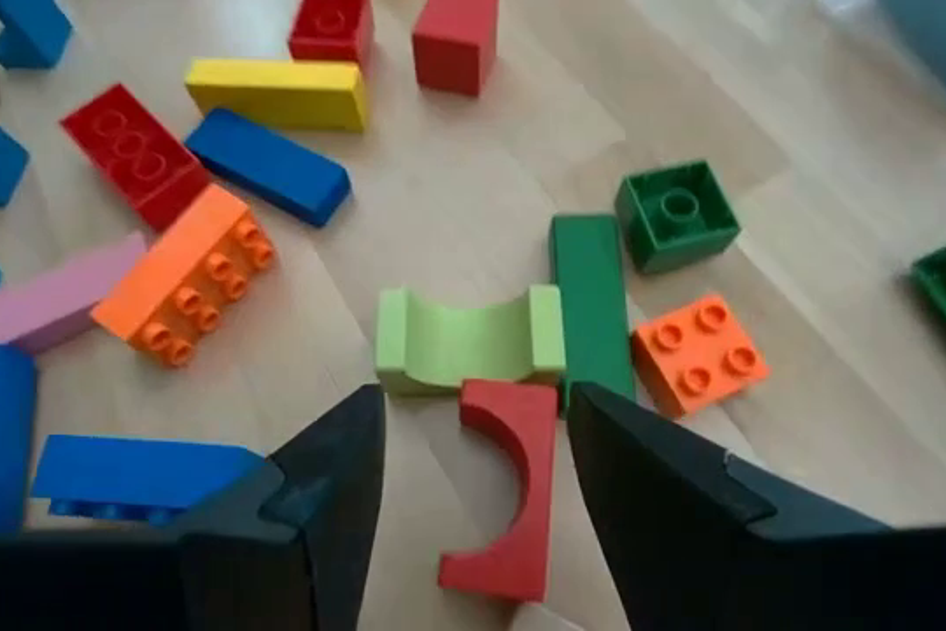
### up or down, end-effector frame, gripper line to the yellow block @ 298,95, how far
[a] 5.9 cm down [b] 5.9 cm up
[b] 5.9 cm up

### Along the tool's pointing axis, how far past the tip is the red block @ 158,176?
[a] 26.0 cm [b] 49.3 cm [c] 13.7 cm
[c] 13.7 cm

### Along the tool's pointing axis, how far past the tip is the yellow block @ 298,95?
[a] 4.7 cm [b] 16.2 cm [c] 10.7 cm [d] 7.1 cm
[b] 16.2 cm

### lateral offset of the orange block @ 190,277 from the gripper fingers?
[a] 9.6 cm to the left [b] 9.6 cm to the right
[a] 9.6 cm to the left

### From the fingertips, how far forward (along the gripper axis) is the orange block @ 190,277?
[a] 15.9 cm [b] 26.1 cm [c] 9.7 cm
[c] 9.7 cm

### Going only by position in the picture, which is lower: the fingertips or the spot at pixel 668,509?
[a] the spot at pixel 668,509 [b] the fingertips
[a] the spot at pixel 668,509

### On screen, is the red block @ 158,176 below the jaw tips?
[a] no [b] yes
[a] no

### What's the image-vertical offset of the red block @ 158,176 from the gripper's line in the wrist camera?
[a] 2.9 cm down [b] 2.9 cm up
[b] 2.9 cm up

